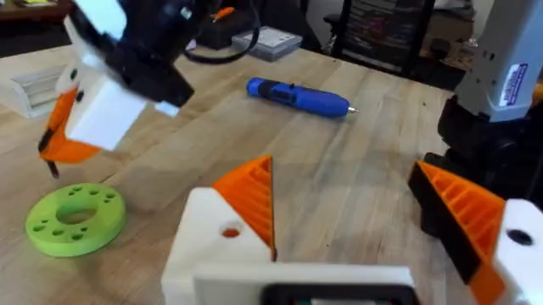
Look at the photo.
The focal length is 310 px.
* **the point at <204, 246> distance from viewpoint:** 10.7 centimeters.
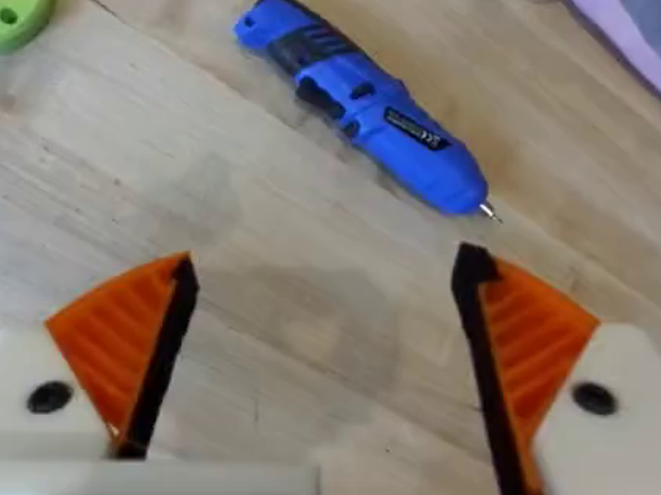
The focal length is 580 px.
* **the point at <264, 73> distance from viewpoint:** 40.6 centimeters.
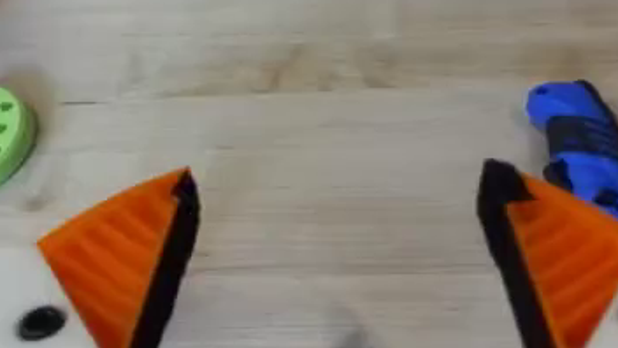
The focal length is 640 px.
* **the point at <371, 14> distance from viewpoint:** 49.5 centimeters.
